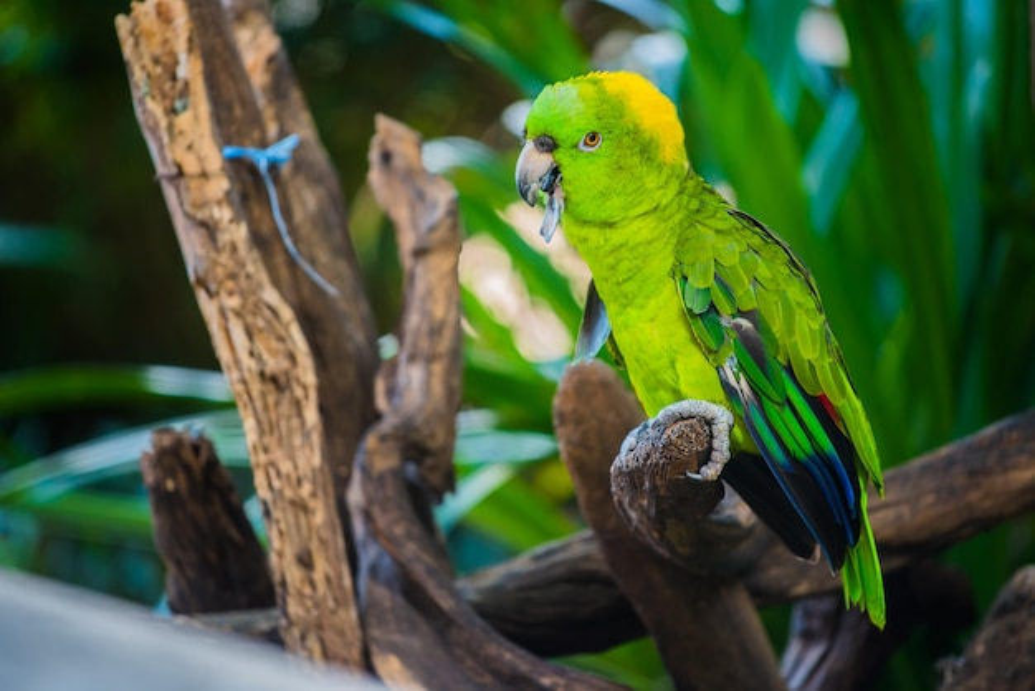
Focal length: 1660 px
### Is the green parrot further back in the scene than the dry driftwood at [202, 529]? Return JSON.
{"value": false}

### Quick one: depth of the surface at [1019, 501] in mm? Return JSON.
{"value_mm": 1083}

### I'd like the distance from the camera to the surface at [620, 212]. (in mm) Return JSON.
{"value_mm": 867}

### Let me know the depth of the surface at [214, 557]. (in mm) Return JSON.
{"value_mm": 1178}

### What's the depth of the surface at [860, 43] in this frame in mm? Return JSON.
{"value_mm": 1237}

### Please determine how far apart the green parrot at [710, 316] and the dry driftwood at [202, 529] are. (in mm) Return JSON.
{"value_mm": 445}

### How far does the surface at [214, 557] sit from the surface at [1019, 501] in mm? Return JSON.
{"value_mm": 552}

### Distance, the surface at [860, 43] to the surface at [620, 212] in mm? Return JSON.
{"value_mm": 449}

